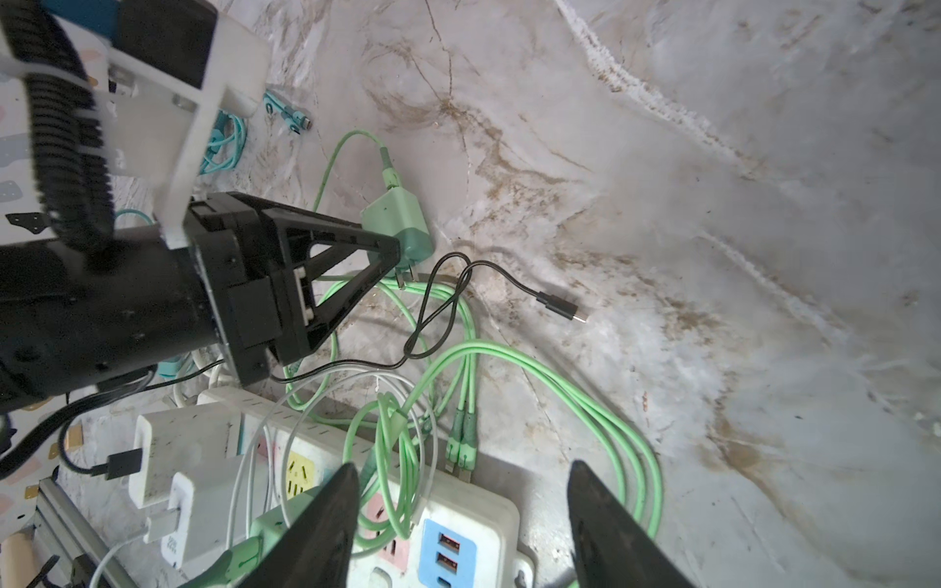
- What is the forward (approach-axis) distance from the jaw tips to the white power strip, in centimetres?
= 3.8
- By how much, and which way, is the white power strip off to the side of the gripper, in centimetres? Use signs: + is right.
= -0.3
